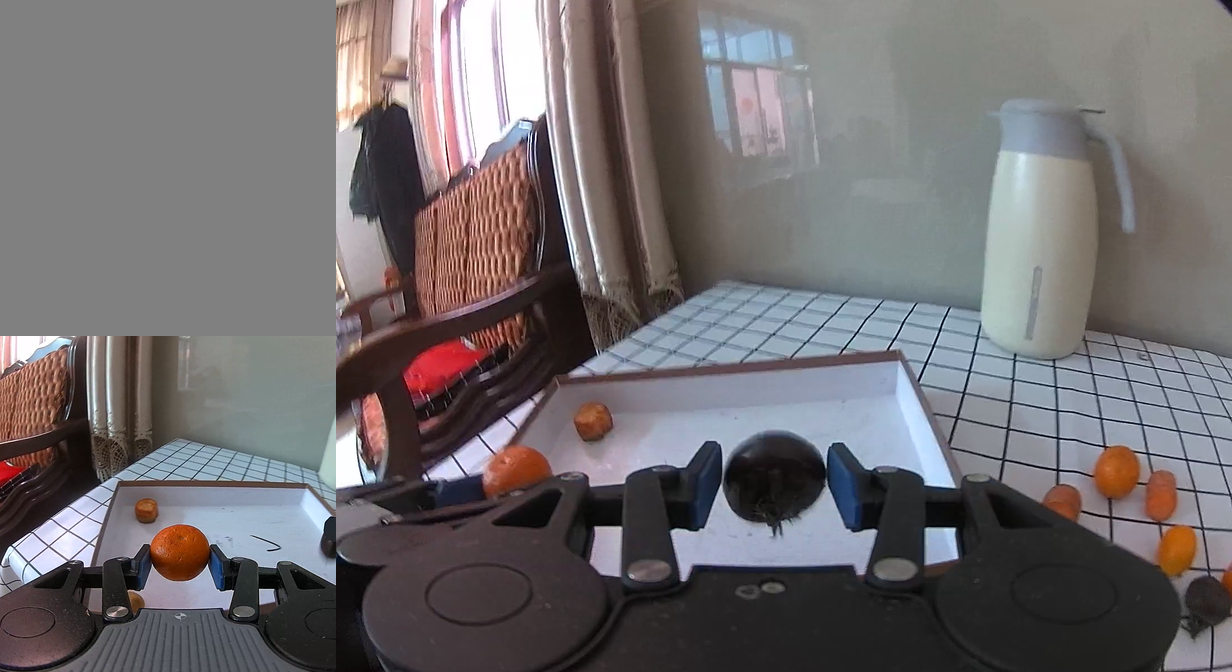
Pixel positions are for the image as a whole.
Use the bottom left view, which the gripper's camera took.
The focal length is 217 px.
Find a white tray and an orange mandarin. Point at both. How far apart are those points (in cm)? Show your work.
White tray: at (308, 500), depth ~ 33.3 cm
Orange mandarin: at (180, 552), depth ~ 12.7 cm
Gap in the image plane ~ 22.7 cm
Depth gap = 33.3 - 12.7 = 20.6 cm
Straight-line distance = sqrt(gap in the image plane**2 + depth gap**2) = sqrt(22.7**2 + 20.6**2) = 30.7 cm
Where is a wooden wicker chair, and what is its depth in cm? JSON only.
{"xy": [8, 413], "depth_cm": 79.8}
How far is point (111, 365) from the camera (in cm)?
48.4
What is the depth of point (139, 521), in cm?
30.1
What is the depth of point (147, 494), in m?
0.32
